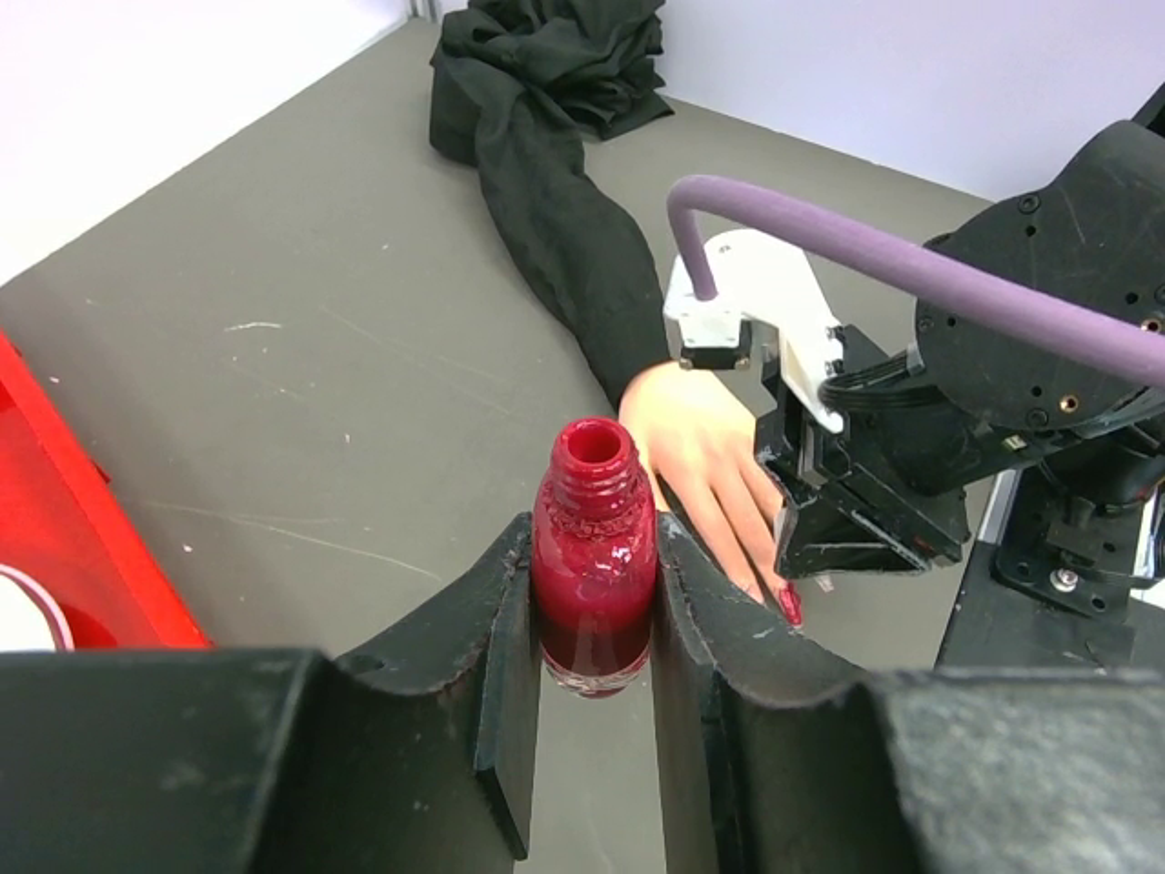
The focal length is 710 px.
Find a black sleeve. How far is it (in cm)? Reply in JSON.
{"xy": [523, 77], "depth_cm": 59.8}
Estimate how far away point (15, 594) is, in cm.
35.1
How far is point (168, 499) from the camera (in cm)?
43.8
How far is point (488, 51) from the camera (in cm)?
59.1
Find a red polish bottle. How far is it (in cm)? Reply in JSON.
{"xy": [596, 556], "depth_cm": 10.1}
